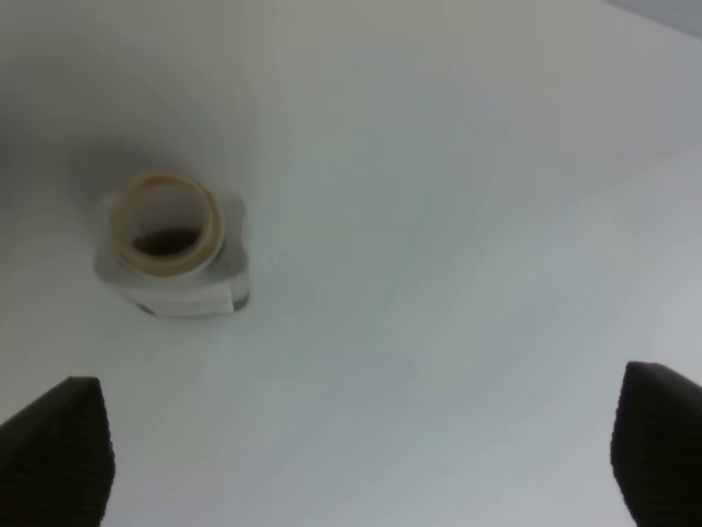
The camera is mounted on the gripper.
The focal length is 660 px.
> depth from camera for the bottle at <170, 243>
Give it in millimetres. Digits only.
251
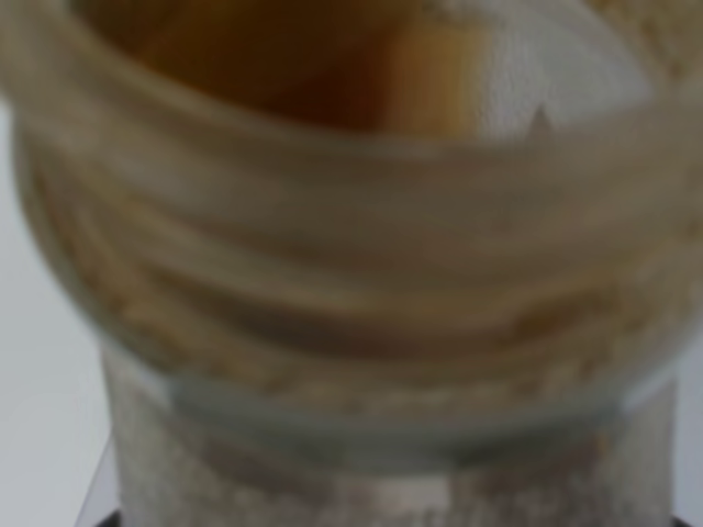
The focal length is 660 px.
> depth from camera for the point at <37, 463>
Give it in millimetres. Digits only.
282
